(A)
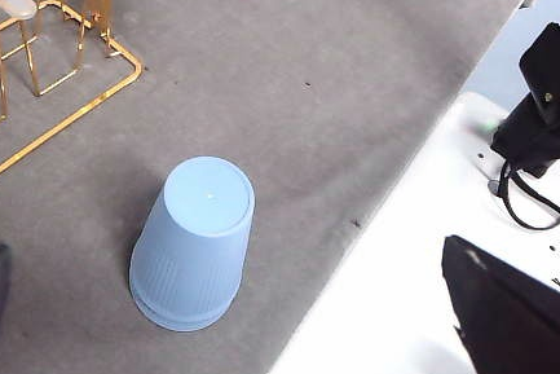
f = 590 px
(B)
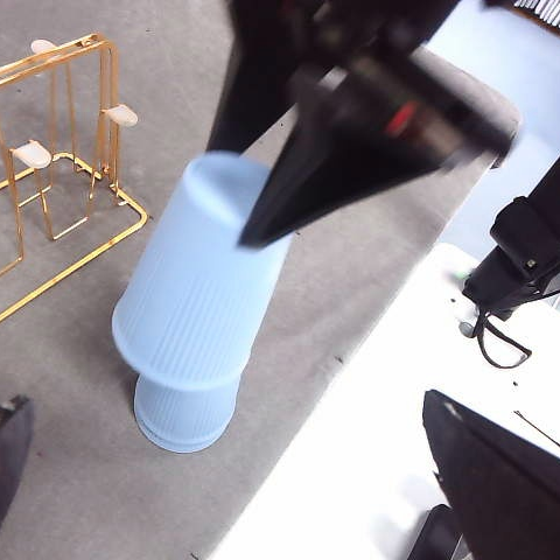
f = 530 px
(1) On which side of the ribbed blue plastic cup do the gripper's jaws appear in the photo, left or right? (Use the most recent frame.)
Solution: Right
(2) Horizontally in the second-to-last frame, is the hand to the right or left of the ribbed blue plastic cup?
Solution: Right
